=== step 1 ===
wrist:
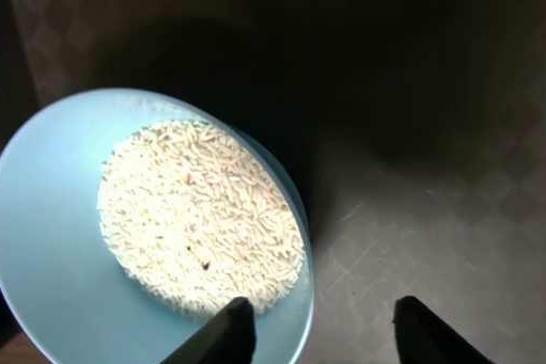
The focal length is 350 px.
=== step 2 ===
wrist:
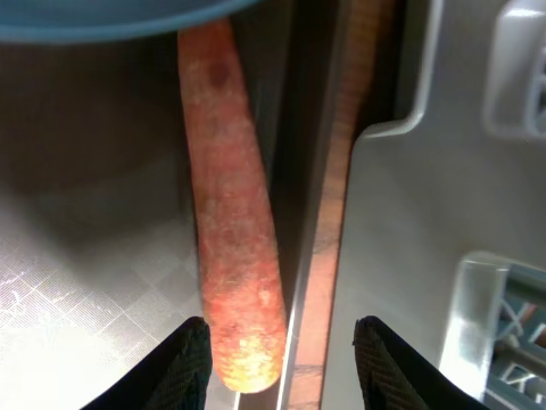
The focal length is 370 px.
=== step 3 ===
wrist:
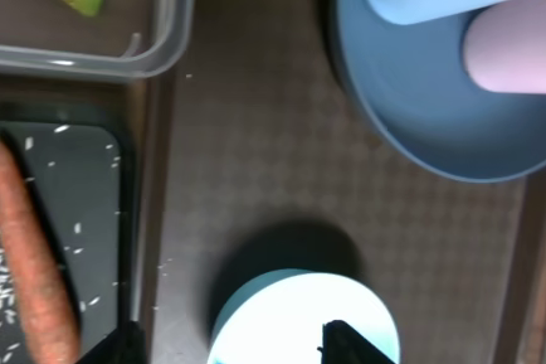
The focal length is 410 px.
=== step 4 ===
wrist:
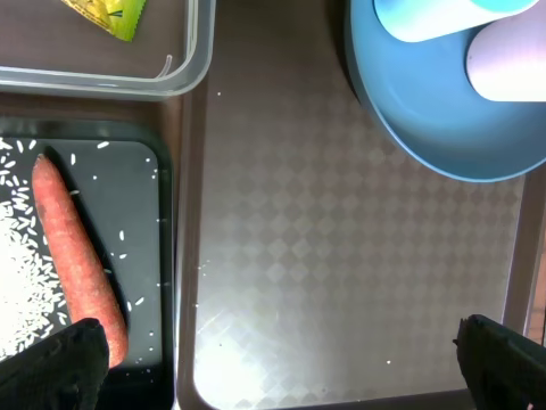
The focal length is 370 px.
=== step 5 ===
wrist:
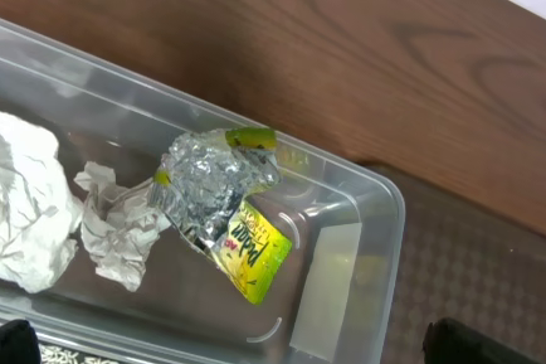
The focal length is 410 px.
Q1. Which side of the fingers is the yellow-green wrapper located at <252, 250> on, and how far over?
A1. Right by 17 mm.

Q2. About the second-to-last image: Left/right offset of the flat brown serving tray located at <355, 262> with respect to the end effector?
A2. Right by 59 mm.

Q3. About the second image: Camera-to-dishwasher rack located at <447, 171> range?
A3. 116 mm.

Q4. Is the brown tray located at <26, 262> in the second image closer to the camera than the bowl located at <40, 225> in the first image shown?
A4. Yes.

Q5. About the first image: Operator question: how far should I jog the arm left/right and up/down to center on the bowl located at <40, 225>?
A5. Left by 109 mm / up by 1 mm.

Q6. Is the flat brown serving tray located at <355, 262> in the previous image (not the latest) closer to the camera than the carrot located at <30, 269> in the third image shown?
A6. No.

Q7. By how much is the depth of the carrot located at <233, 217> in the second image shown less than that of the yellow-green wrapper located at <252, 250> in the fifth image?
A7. 184 mm.

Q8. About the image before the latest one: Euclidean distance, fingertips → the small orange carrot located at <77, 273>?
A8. 167 mm.

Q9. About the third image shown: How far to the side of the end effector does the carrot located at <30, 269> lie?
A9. Left by 106 mm.

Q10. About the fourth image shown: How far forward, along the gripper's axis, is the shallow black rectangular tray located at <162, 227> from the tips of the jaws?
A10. 142 mm.

